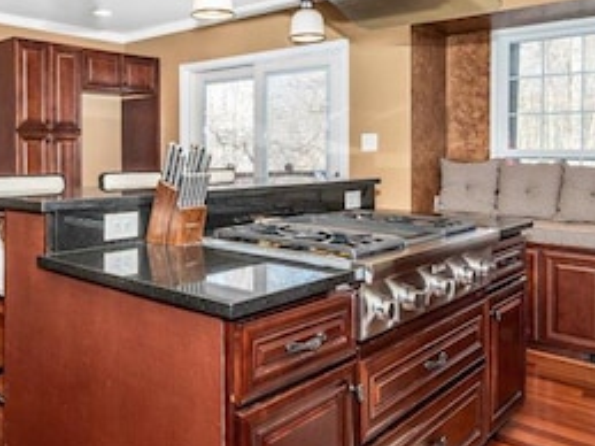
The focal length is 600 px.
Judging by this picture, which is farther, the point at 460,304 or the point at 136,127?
the point at 136,127

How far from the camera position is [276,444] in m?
1.50

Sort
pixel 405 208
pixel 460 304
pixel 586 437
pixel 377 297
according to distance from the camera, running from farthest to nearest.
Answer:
pixel 405 208 > pixel 586 437 > pixel 460 304 > pixel 377 297

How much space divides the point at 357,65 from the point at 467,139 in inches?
39.9

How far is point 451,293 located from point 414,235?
24cm

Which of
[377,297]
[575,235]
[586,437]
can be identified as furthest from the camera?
[575,235]

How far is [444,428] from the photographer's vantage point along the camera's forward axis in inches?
90.0

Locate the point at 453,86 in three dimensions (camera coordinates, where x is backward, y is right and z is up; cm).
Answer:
(-467, 119, 109)

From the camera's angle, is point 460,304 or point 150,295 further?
point 460,304

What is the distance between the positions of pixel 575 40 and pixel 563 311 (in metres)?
1.86

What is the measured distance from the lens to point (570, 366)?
369 cm

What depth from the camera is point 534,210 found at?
406cm

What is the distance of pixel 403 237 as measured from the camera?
2103mm

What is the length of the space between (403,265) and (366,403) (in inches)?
16.2

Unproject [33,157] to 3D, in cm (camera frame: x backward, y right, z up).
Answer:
(-508, -234, 59)

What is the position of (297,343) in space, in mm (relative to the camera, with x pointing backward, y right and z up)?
(-1544, -8, -284)

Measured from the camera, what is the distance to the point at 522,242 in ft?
9.48

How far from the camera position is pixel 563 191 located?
13.1 ft

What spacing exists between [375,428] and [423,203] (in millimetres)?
2780

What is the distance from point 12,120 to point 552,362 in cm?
447

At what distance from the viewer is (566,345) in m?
3.69

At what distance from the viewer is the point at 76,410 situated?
5.72 feet

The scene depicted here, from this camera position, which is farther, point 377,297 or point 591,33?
point 591,33
